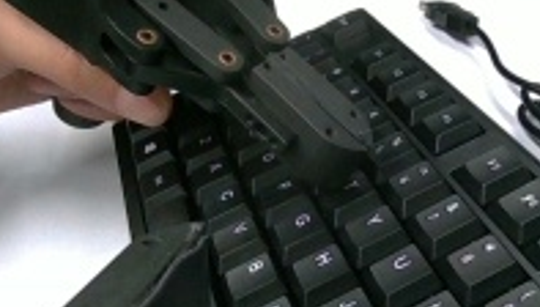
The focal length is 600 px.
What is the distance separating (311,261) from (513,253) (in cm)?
5.7

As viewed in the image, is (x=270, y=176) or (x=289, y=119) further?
(x=270, y=176)

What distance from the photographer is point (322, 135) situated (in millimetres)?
175

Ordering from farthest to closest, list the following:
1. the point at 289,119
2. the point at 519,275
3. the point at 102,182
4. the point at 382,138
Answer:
1. the point at 102,182
2. the point at 382,138
3. the point at 289,119
4. the point at 519,275

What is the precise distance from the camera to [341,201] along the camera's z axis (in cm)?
18.6

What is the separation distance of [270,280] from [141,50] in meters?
0.07

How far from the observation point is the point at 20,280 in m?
0.24

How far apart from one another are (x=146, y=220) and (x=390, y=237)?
0.09m

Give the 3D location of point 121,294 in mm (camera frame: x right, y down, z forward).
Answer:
(-17, 17, 72)

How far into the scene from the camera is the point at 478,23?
0.28m

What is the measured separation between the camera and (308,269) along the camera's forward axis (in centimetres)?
17.0

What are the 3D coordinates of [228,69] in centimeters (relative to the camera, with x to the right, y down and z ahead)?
(-1.1, -2.4, 17.8)

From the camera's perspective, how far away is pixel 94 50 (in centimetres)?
18.5

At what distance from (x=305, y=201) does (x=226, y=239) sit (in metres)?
0.03

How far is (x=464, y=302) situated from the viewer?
0.15 metres

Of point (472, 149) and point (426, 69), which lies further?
point (426, 69)

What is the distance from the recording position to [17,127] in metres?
0.34

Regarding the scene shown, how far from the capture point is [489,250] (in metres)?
0.15

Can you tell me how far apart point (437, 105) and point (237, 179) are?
0.08m

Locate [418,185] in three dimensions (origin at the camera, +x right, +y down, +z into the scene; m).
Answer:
(0.045, 0.010, 0.179)

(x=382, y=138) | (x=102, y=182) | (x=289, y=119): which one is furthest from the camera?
(x=102, y=182)

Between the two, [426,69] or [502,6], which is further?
[502,6]

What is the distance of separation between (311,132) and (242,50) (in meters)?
0.04
